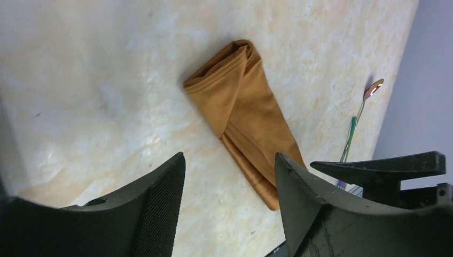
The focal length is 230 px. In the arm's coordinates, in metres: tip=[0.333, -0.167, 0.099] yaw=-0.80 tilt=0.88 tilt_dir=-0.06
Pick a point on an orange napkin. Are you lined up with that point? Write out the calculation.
Orange napkin: pixel (227, 88)
Where the gripper would land if it went straight down: (167, 127)
Gap right in the image ≈ 0.050 m
Gap up in the image ≈ 0.033 m
Image right, in the arm's axes = (cos(yaw), sin(yaw)) = (cos(-0.80), sin(-0.80)) = (0.697, -0.717)
Image up, in the arm's axes = (-sin(yaw), cos(yaw)) = (0.717, 0.697)
Move = gap right · image right + gap up · image up = 0.050 · (0.697, -0.717) + 0.033 · (0.717, 0.697) = (0.059, -0.013) m
Target = tip + move = (0.333, -0.167) + (0.059, -0.013) = (0.392, -0.180) m
Length of the move = √(0.059² + (-0.013)²) = 0.060 m
Lined up (within 0.02 m)? 0.060 ≥ 0.02, so no
